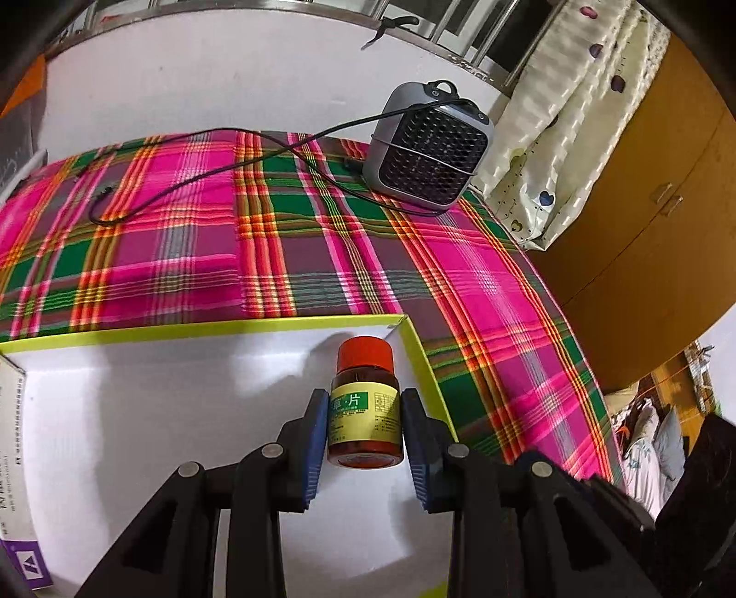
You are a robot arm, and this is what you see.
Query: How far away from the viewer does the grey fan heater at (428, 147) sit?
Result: 235 millimetres.
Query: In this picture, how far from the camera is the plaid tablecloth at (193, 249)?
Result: 170 millimetres.
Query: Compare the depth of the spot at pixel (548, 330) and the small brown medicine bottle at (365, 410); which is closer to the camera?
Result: The small brown medicine bottle at (365, 410).
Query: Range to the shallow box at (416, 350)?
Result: 150 millimetres.
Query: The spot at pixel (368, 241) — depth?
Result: 234 millimetres.
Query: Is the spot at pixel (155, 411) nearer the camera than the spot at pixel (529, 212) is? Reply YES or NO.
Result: YES.
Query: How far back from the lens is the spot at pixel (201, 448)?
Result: 110 millimetres.
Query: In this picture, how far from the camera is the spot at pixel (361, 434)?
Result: 100 millimetres.
